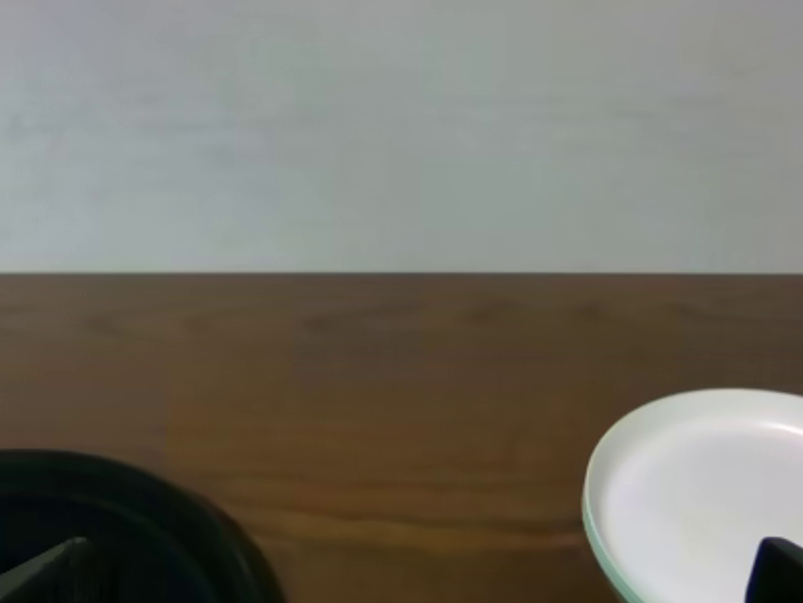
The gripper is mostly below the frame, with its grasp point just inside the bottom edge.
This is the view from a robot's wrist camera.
### Determine the axial distance between the fingertips and the white plate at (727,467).
A) 23 cm
B) 45 cm
A

### how much do we shift the wrist sideways to center the fingers on the white plate
A) 17 cm to the left
B) 17 cm to the right
B

